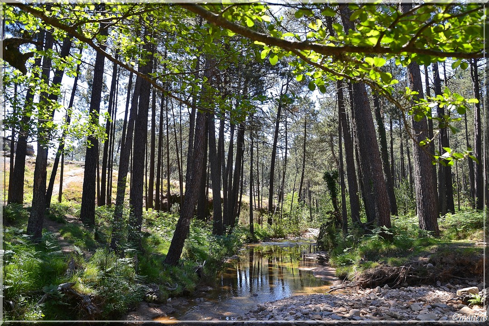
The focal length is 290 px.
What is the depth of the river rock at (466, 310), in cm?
456.6
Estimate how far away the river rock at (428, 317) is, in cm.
452.3
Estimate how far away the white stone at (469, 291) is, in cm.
519.1
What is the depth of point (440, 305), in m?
4.973
